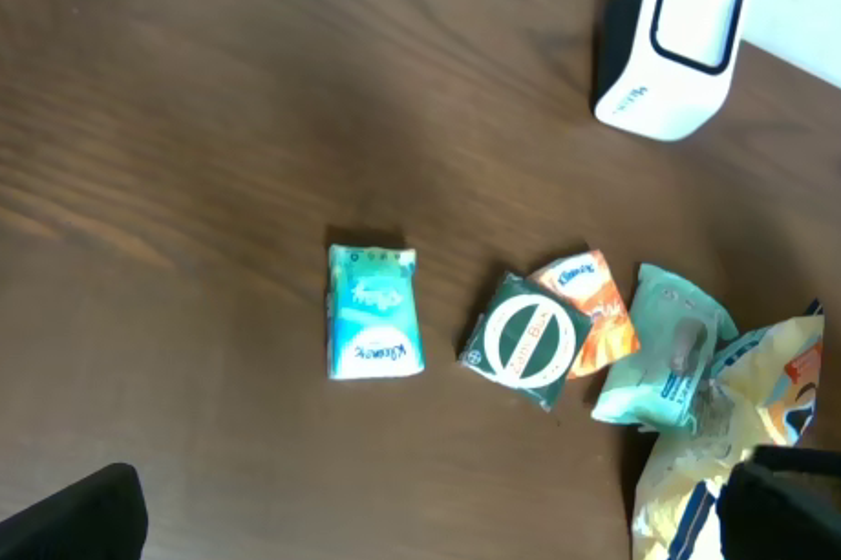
Prompt: Which way, right or left, should you tell someone standing behind the camera and facing the same way to turn so the scanner is straight ahead?
Response: right

Prompt: Does a band rising from the image's bottom edge touch the scanner before it touches the tissue pack?
Response: no

Prompt: If the camera image is displayed rotated a half-turn, which side, left or right, would the tissue pack be on relative to the orange packet near 596,306?
Response: right

Prompt: Suppose something hits the tissue pack on the side next to the dark packet near 527,339. Does the tissue pack move left or right in the image?
Response: left

Prompt: Were this image turned on its side counterclockwise, would the dark packet near 527,339 be shown above or below the scanner?
Response: below

